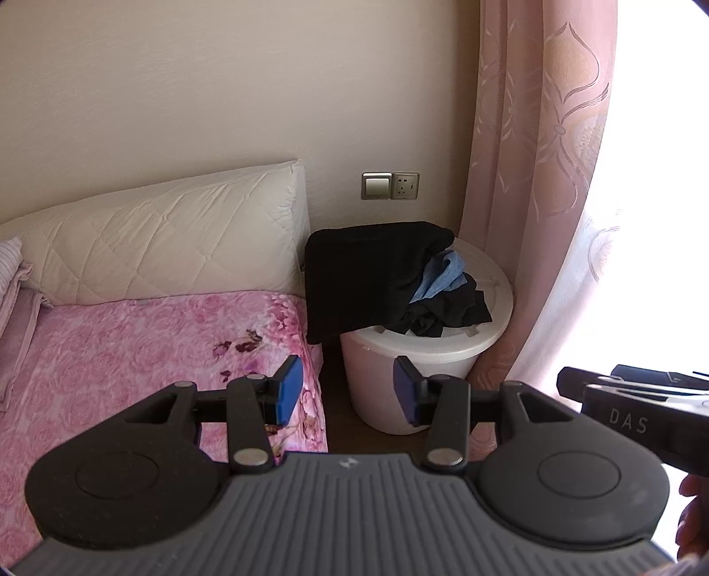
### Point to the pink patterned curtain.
x=532, y=177

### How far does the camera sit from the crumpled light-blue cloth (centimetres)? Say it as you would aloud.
seventy centimetres

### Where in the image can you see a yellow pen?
not in view

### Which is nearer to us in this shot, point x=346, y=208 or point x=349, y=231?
point x=349, y=231

